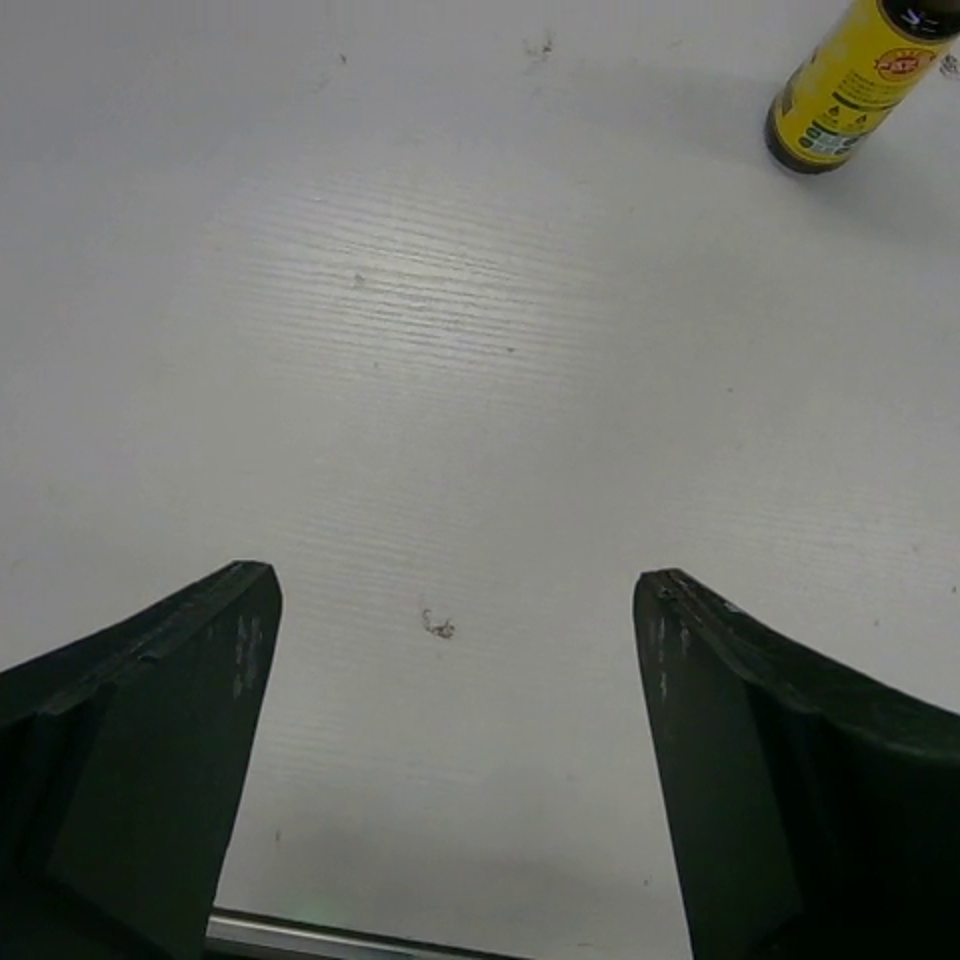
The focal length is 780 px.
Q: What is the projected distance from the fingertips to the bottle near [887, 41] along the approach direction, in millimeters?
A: about 213 mm
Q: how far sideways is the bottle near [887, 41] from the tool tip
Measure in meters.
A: right: 0.15 m
